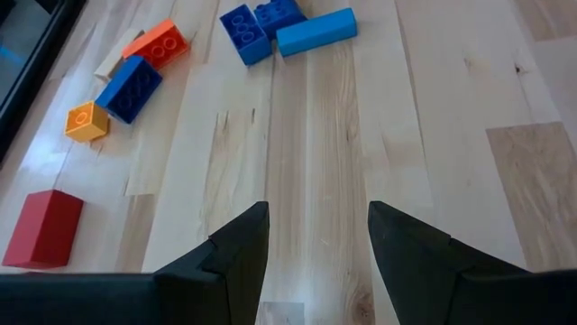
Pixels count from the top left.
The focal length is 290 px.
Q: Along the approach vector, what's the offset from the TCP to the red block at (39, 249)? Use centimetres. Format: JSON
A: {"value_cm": 9.5}
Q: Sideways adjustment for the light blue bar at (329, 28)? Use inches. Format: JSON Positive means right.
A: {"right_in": 1.0}
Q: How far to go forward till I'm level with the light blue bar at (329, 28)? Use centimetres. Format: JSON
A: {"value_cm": 20.2}
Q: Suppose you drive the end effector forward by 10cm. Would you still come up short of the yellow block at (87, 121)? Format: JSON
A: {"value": true}
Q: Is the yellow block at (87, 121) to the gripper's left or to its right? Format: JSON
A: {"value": "left"}
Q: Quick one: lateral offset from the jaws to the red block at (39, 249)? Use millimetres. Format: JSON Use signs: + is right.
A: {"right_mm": -211}
